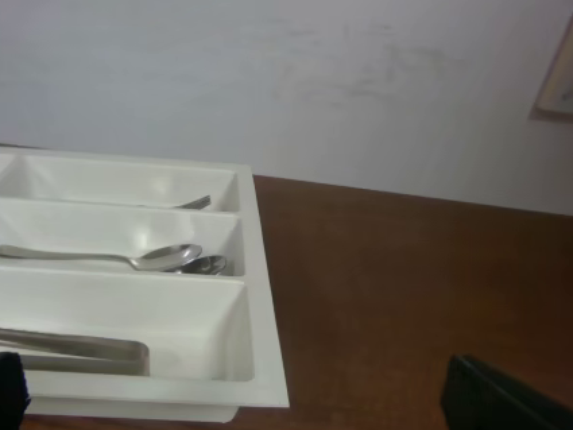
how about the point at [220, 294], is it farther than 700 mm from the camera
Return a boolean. false
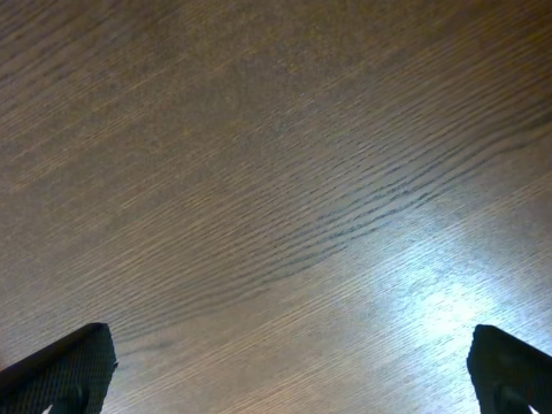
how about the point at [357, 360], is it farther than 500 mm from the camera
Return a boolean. false
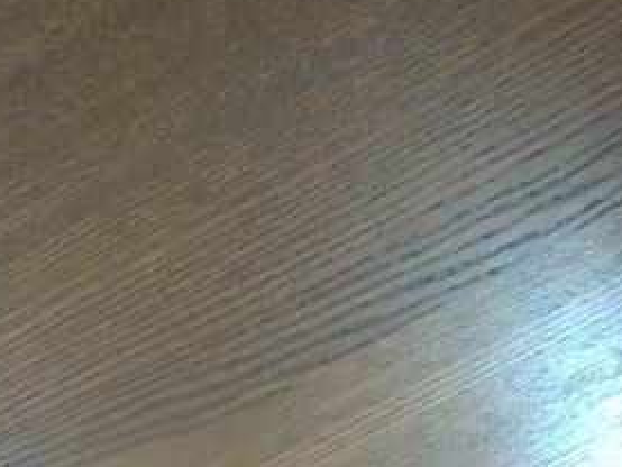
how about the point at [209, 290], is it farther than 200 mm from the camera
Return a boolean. true
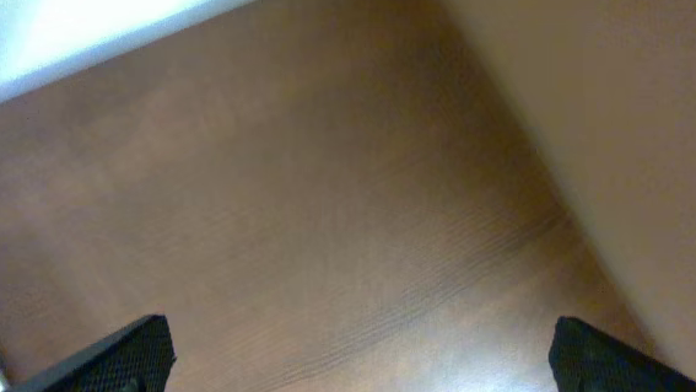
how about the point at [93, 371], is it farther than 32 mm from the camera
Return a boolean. true
